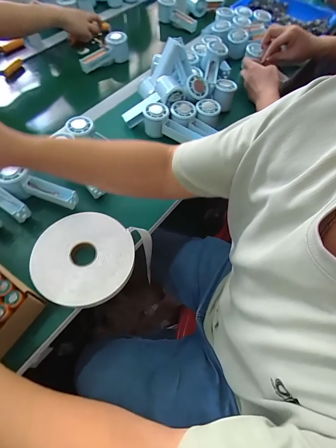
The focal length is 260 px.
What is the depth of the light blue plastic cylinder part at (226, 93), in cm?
67.1
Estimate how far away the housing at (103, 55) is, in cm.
76.2
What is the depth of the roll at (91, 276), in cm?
45.4
